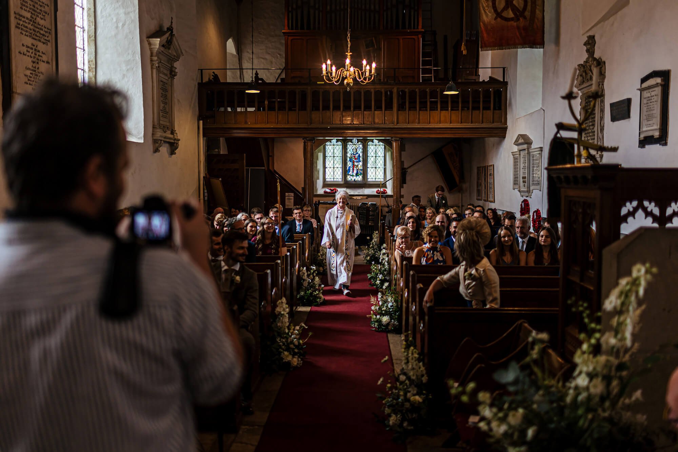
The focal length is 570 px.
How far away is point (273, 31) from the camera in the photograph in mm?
18641

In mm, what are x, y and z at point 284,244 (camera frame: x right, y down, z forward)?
(-809, 284, 8516)

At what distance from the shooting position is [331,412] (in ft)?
14.9

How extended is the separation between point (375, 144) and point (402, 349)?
49.1 feet

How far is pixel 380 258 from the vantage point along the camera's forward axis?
10.7 meters

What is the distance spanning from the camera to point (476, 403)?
3.18m

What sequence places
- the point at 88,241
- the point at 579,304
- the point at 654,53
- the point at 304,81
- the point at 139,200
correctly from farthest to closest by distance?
the point at 304,81
the point at 139,200
the point at 654,53
the point at 579,304
the point at 88,241

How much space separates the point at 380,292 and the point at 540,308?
5183 millimetres

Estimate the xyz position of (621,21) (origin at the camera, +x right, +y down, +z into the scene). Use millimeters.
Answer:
(3576, -2594, 7207)

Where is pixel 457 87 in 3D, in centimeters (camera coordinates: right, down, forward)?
(260, -304, 1248)

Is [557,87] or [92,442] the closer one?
[92,442]

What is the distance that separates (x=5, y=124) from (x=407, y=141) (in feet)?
59.1

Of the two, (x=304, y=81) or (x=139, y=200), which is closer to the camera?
(x=139, y=200)

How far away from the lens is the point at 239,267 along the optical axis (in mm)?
4660

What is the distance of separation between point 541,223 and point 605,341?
865cm

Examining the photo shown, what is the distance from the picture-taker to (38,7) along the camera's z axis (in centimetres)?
623

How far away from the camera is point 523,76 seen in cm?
1129

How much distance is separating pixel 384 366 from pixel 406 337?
0.47 meters

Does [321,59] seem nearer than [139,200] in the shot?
No

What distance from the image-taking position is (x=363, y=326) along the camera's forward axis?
740cm

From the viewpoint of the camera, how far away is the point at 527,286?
5508 millimetres

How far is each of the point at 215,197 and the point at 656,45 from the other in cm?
947

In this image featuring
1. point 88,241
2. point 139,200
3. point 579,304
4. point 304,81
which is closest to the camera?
point 88,241
